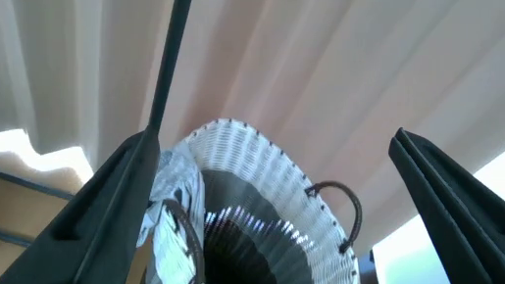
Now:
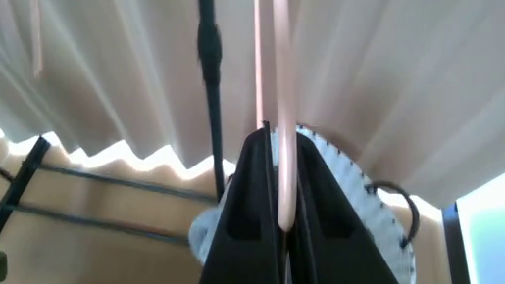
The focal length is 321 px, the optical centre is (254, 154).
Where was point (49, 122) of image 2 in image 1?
out of view
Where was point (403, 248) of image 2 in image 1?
[343, 252]
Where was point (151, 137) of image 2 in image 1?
[62, 129]
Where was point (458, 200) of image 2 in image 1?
[374, 247]
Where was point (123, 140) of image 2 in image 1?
[21, 129]
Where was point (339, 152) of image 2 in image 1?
[282, 154]
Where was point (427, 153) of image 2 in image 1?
[355, 187]
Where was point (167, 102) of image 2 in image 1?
[97, 81]
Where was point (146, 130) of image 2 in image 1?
[58, 117]
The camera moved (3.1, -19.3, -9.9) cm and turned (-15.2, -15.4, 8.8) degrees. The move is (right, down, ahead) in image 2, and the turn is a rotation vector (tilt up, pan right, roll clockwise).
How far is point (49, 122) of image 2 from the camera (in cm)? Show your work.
Same point in image 1: out of view, so can't triangulate
Estimated depth ≈ 97.5 cm
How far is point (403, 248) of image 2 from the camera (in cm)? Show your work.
Same point in image 1: (343, 252)
Lens distortion: small
Without the rotation = (343, 252) rotated by (15.2, 15.4, -8.8) degrees = (449, 147)
Parallax in y = 147 − 248 = -101 px
Pixels from centre = 147 − 154 = -7 px
Depth = (focal length × move down − pixels from centre × move ahead) ÷ parallax = (321 × (-19.3) − (-7) × (-9.9)) ÷ (-101) = (-6195.3 − 69.3) ÷ (-101) = -6264.6 ÷ (-101) = 62.0 cm
